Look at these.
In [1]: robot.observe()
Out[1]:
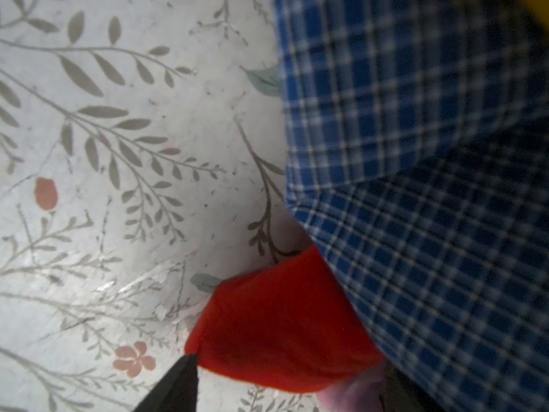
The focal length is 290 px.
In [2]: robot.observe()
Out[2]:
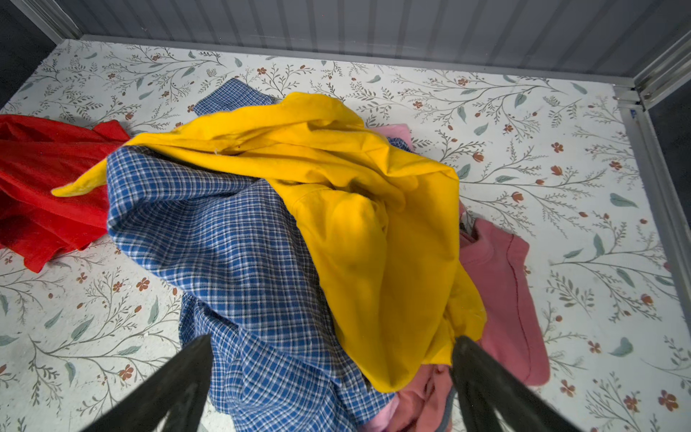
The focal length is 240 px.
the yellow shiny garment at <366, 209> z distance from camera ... 16 cm
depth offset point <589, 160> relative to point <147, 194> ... 20 cm
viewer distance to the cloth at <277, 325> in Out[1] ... 9 cm
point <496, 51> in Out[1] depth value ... 5 cm
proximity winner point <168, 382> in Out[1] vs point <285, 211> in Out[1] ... point <168, 382> in Out[1]
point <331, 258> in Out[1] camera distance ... 8 cm
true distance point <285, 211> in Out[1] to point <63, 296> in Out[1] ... 8 cm
